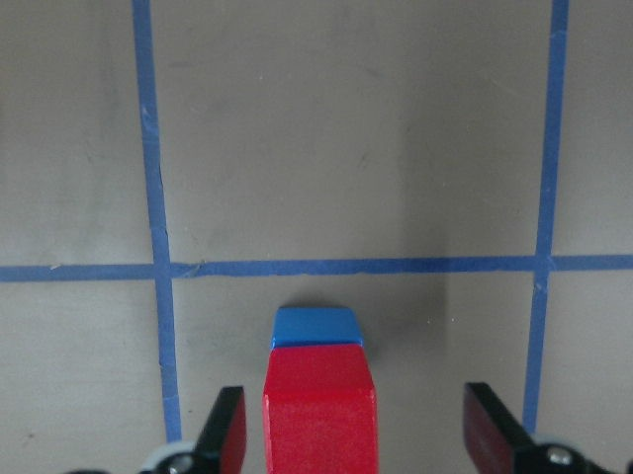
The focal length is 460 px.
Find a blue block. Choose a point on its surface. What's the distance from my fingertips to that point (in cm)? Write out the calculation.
Where the fingertips would meet: at (352, 402), depth ≈ 16.0 cm
Blue block: at (300, 326), depth ≈ 25.8 cm
Forward = object depth - fingertip depth = 25.8 - 16.0 = 9.8 cm
Right of the fingertips ≈ -2.2 cm
Down from the fingertips ≈ -0.7 cm
Straight-line distance = √(forward² + right² + down²) = √(9.8² + (-2.2)² + (-0.7)²) = 10.1 cm
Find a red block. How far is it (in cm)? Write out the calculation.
Position in the image: (319, 392)
Edge pixels: (263, 409), (376, 409)
Apparent span = 376 - 263 = 113 px
True span ≈ 4.8 cm
Distance from the camera = focal length · true span / apparent span = 460 · 4.8 / 113 = 19.5 cm
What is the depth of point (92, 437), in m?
0.300
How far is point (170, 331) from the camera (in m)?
0.288
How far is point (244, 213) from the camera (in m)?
0.277
